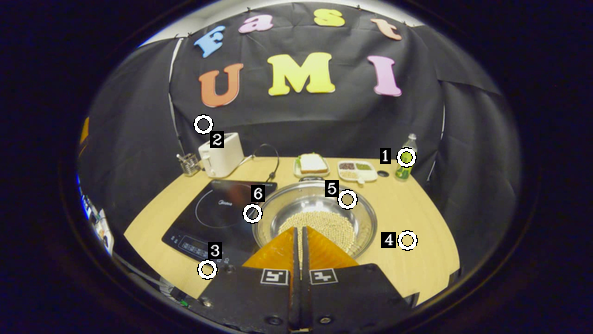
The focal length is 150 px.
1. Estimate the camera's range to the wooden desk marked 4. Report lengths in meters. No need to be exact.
0.27
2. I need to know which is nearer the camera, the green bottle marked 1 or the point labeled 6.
point labeled 6
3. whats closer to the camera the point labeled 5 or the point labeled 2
point labeled 5
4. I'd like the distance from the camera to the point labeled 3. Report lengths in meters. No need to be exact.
0.21
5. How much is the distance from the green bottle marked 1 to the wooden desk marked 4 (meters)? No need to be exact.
0.34
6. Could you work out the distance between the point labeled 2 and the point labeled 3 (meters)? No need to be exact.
0.88
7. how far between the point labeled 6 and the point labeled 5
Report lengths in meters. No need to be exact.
0.25
